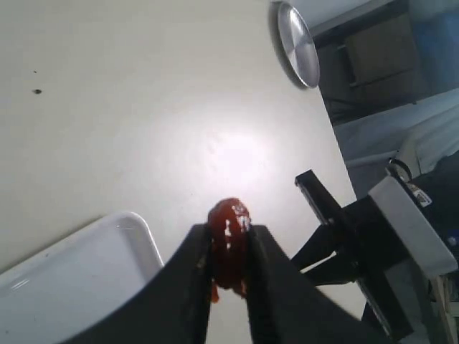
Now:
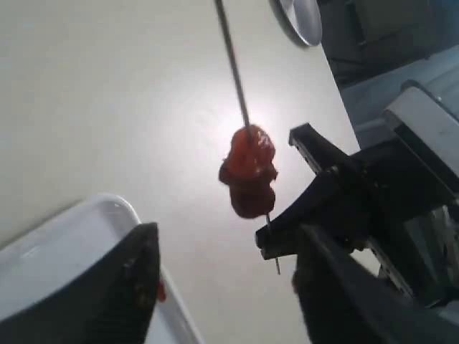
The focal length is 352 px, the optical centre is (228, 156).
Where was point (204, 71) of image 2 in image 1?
[213, 104]
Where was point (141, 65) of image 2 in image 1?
[159, 97]
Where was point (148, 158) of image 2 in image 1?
[160, 182]
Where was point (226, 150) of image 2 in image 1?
[229, 177]
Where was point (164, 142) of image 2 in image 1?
[175, 168]
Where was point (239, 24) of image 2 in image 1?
[245, 64]
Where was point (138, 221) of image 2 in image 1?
[149, 240]
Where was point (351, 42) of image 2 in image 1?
[343, 83]
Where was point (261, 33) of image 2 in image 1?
[264, 72]
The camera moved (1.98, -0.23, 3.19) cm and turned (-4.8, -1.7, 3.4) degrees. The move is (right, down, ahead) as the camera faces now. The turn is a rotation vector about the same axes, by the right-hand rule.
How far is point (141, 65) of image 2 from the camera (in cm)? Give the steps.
In image 1: (159, 97)
Lens distortion: small
Without the rotation = (159, 97) rotated by (4.8, 1.7, -3.4) degrees = (164, 71)
Disparity in x = 164 − 141 = 23 px
Pixels from centre = 164 − 228 = -64 px
Depth = (focal length × move right − pixels from centre × move ahead) / disparity = (352 × 1.98 − (-64) × 3.19) / 23 = (696.96 − (-204.16)) / 23 = 901.12 / 23 = 39.2 cm
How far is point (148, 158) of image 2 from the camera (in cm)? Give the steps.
In image 1: (160, 182)
Lens distortion: small
Without the rotation = (160, 182) rotated by (4.8, 1.7, -3.4) degrees = (172, 156)
Disparity in x = 172 − 148 = 24 px
Pixels from centre = 172 − 228 = -56 px
Depth = (focal length × move right − pixels from centre × move ahead) / disparity = (352 × 1.98 − (-56) × 3.19) / 24 = (696.96 − (-178.64)) / 24 = 875.6 / 24 = 36.5 cm
